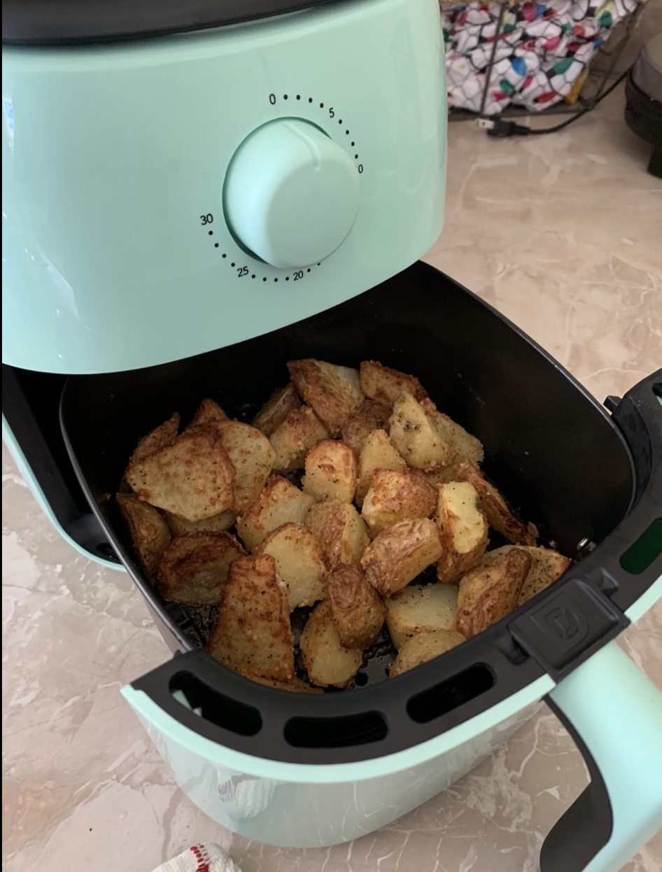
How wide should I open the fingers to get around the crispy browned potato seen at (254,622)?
3 cm
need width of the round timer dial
5 cm
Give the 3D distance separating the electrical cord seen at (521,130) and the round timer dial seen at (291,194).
56 cm
